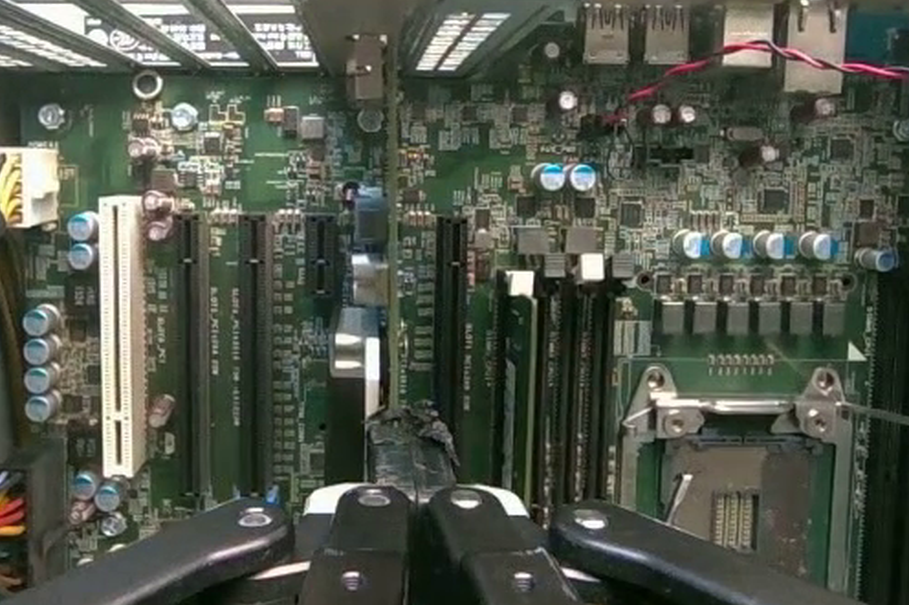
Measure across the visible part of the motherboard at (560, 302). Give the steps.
Physical size ~ 27.4 cm
Endpoints: (28, 282), (875, 314)
Apparent size = sqrt((875 - 28)**2 + (314 - 282)**2) = 848 px
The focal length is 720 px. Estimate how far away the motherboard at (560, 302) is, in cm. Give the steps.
Distance = focal length * physical size / apparent size = 720 * 27.4 / 848 = 23.3 cm
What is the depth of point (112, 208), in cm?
21.6
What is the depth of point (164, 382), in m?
0.231
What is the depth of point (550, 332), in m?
0.228
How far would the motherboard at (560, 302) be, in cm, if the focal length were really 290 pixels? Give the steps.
Distance = focal length * physical size / apparent size = 290 * 27.4 / 848 = 9.4 cm
